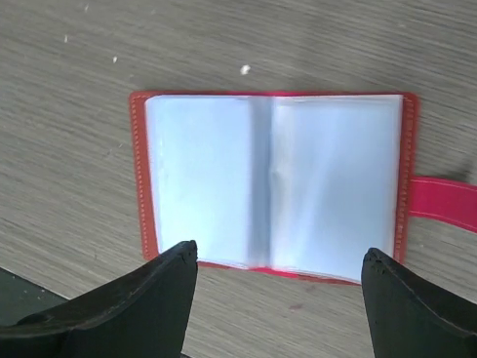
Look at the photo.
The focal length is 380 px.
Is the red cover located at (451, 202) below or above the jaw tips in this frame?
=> above
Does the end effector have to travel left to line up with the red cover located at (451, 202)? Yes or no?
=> no
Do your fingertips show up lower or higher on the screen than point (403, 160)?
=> lower
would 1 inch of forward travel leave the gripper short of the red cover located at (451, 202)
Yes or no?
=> yes
